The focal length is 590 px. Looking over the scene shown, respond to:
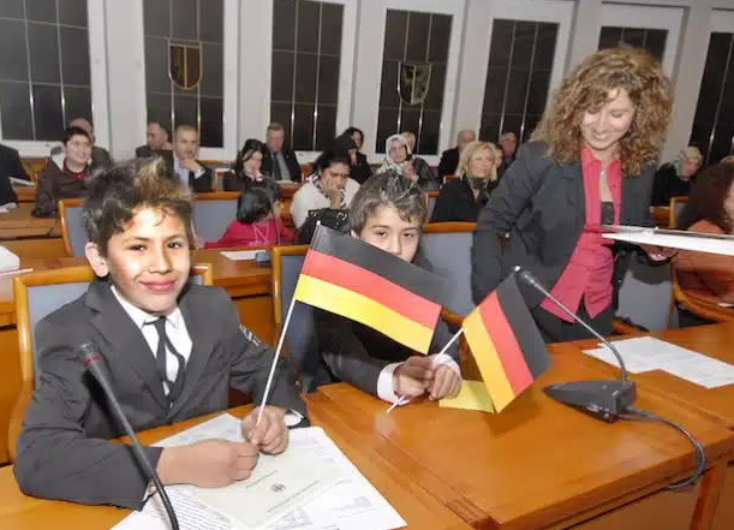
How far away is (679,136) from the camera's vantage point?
26.8 ft

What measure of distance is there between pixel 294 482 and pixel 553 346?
3.34 feet

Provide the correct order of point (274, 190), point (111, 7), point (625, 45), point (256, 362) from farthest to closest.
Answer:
point (111, 7) → point (274, 190) → point (625, 45) → point (256, 362)

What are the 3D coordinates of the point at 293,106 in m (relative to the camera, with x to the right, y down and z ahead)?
(-0.88, -1.91, 7.12)

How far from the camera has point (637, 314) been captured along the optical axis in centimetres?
295

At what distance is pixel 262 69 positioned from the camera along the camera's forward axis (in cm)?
672

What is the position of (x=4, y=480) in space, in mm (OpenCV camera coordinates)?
(-610, 362, 997)

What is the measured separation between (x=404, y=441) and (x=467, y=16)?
721 cm

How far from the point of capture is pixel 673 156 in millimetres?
8244

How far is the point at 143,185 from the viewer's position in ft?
4.14

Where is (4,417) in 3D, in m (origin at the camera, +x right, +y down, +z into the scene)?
(-1.28, 0.54, 2.09)

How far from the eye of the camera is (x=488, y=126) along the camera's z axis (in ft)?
26.3

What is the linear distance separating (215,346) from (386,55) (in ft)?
21.6

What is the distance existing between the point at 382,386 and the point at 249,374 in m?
0.34

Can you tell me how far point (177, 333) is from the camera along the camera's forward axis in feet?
4.37

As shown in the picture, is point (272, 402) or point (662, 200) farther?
point (662, 200)

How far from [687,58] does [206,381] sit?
847 cm

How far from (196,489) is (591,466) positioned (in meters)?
0.72

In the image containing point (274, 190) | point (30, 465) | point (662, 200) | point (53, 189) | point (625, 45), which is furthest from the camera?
point (662, 200)

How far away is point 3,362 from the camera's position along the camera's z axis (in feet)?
6.63

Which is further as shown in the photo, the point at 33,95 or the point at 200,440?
the point at 33,95

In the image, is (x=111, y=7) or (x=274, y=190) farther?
(x=111, y=7)

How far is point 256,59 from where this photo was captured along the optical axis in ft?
21.8
